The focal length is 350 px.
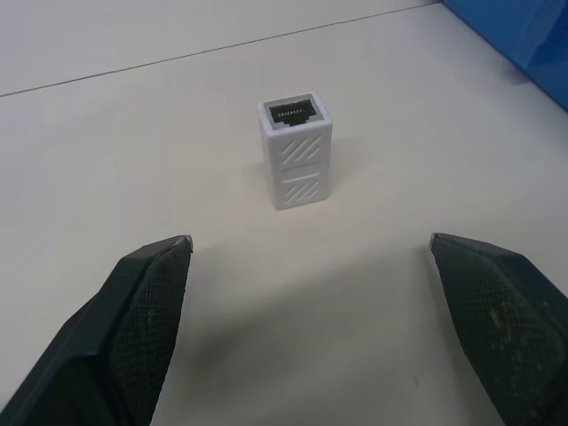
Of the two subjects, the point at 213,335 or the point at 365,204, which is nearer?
the point at 213,335

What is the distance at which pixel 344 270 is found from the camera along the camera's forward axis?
0.357 ft

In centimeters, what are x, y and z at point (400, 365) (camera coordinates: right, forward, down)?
(3.1, 9.1, 4.0)

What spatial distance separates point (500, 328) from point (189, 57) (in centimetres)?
18.7

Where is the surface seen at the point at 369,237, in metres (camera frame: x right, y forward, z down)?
(0.028, 0.115, 0.008)

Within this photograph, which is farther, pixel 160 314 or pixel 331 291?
pixel 331 291

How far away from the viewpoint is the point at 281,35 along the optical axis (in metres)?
0.198

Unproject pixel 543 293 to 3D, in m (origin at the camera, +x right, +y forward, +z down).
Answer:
(0.048, 0.063, 0.015)

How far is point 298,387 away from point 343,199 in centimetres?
6.4

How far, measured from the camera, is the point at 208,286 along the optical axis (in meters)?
0.106

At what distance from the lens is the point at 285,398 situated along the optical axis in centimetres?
8.8

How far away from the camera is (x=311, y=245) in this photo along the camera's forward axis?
0.115m

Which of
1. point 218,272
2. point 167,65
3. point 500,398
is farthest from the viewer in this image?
point 167,65

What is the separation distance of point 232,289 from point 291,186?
3.8 centimetres

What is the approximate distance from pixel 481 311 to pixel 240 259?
0.224 ft

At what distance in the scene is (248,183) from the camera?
132 millimetres

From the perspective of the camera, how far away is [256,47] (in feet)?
0.627

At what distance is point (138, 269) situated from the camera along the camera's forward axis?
0.072 meters

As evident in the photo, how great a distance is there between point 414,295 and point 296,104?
67 millimetres

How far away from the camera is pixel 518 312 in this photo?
0.208 ft

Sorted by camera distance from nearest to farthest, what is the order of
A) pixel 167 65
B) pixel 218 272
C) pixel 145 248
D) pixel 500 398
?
pixel 500 398 → pixel 145 248 → pixel 218 272 → pixel 167 65

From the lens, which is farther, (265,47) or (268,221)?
(265,47)
